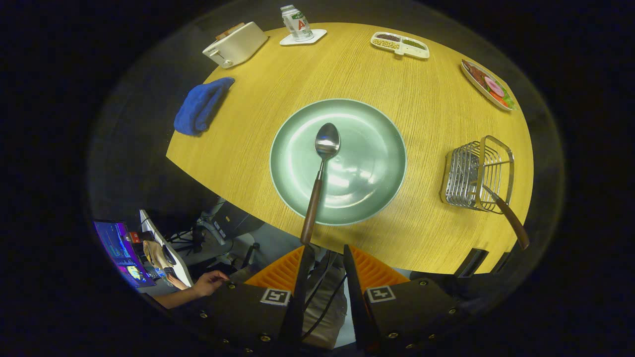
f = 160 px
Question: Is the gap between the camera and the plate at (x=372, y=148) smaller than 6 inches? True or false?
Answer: false

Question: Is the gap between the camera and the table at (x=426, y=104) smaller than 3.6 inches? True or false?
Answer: false

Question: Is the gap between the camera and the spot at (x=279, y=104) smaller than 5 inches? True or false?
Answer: false

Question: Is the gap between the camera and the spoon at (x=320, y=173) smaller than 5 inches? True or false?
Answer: false

